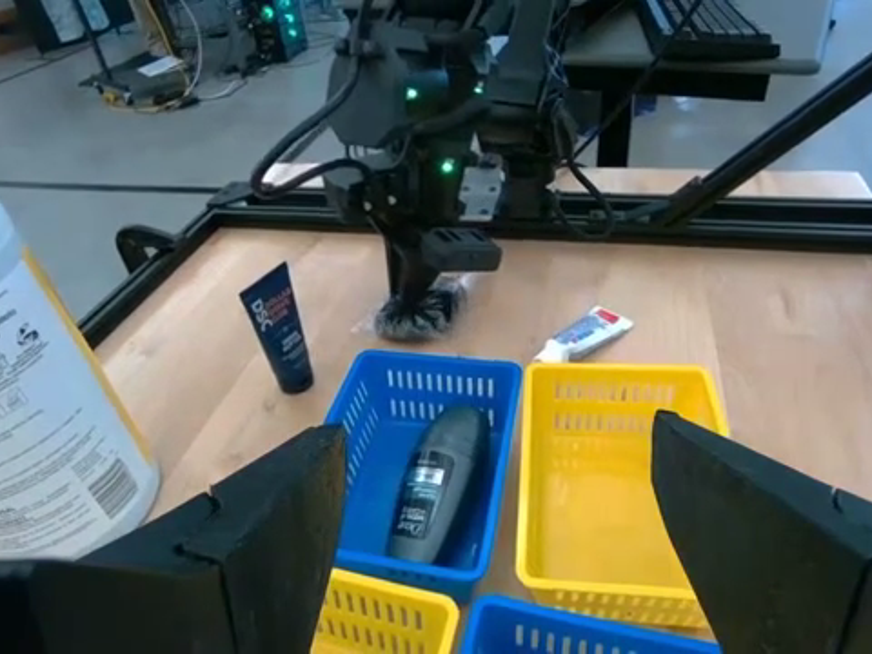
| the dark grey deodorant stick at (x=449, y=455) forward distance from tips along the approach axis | 207 mm |
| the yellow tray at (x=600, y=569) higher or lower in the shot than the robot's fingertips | Lower |
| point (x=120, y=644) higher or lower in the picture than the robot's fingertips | Lower |
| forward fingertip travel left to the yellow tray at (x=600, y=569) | 167 mm |
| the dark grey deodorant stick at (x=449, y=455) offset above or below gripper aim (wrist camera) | Down: 131 mm |
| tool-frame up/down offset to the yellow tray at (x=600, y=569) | Down: 181 mm |
